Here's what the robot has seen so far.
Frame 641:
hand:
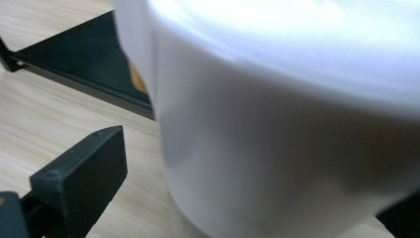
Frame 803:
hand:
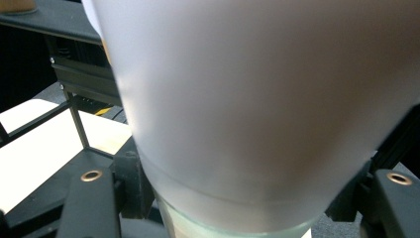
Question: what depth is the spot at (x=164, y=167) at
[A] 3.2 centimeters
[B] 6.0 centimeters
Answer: [B]

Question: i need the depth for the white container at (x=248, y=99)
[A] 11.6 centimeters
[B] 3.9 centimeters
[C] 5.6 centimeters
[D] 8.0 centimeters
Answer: [B]

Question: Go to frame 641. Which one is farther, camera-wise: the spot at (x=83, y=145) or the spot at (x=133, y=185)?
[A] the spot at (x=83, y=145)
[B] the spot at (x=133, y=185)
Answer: [B]

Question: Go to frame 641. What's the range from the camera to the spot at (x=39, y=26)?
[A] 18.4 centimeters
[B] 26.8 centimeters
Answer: [B]

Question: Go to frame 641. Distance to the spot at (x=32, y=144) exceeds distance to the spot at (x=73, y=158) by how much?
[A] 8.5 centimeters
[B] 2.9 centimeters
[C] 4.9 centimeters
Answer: [A]

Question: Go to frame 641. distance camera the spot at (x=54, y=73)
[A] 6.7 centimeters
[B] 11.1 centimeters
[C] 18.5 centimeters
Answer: [C]

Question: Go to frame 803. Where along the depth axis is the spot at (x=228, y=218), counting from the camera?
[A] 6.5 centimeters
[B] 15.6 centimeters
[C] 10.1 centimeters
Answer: [A]

